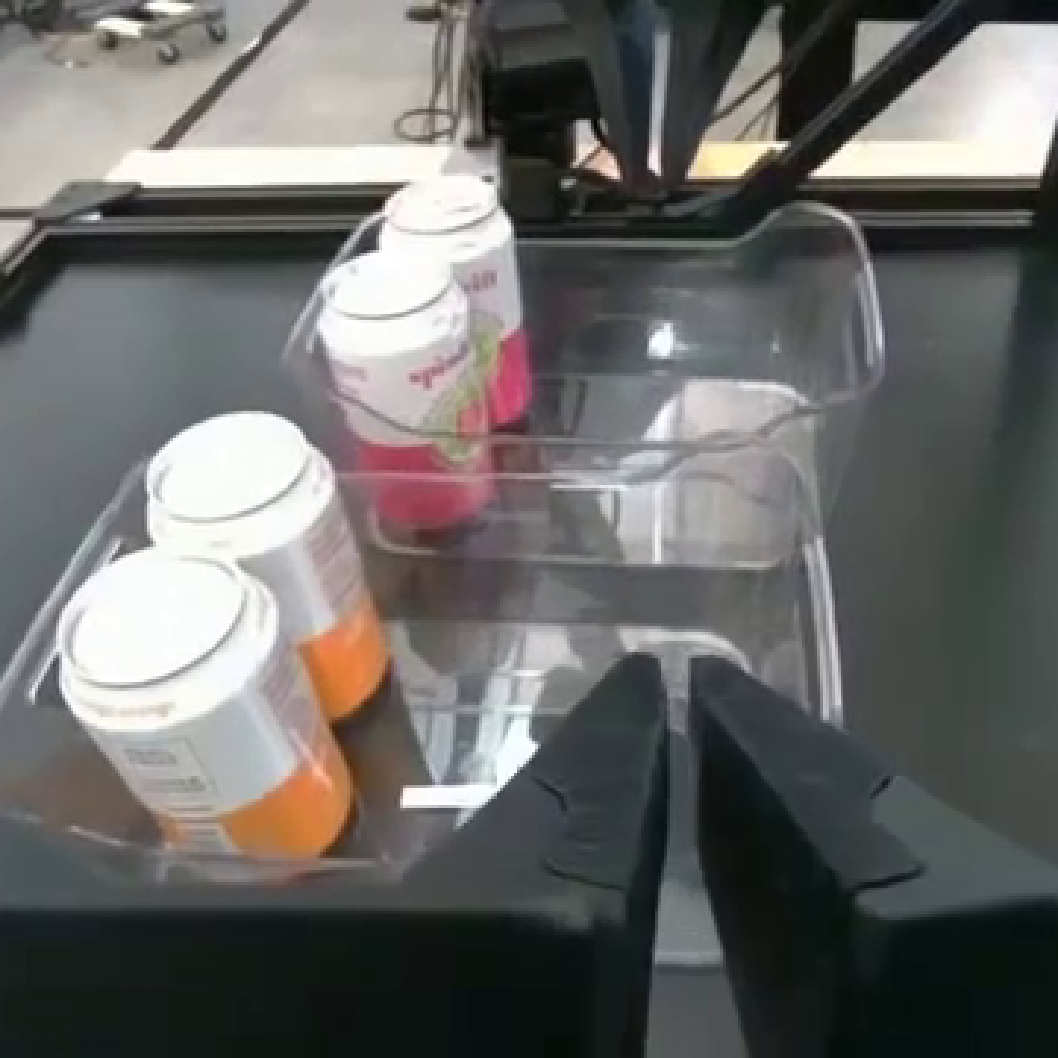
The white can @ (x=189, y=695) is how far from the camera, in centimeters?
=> 27.8 centimeters
